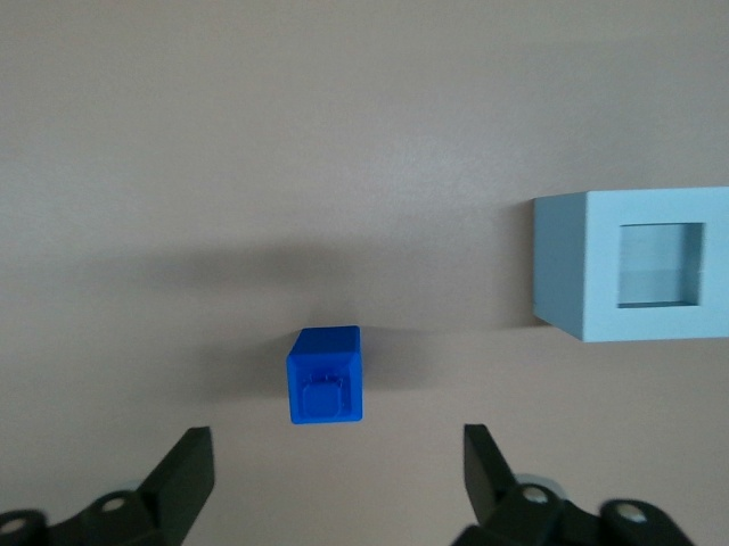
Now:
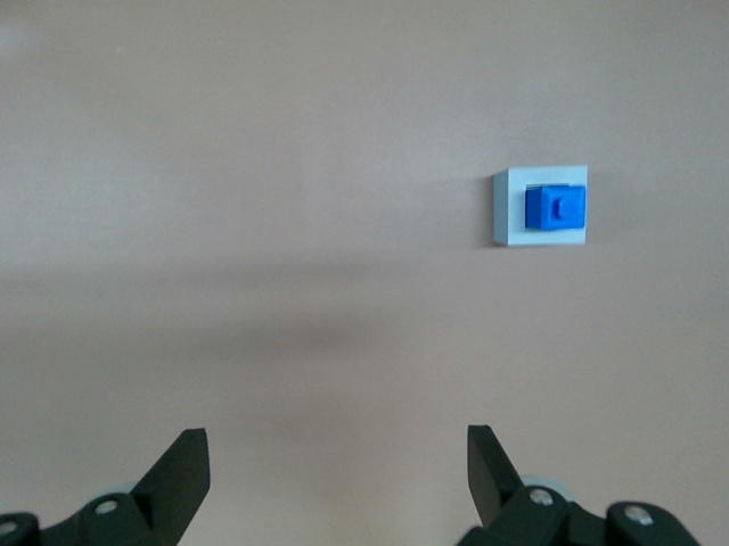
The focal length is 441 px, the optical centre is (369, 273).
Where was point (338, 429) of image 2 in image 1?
out of view
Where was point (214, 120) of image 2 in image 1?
out of view
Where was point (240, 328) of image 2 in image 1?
[71, 473]
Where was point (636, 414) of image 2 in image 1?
out of view
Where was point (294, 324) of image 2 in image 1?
hidden
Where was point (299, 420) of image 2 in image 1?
out of view
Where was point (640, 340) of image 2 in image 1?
out of view
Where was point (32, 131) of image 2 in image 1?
out of view
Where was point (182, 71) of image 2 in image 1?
out of view
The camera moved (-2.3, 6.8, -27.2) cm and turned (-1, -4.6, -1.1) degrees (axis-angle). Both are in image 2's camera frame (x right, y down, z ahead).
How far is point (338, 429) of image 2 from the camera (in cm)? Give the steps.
Same point in image 1: out of view, so can't triangulate
Estimated depth ≈ 64.5 cm
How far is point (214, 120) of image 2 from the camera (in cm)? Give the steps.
Same point in image 1: out of view, so can't triangulate
Estimated depth ≈ 60.0 cm
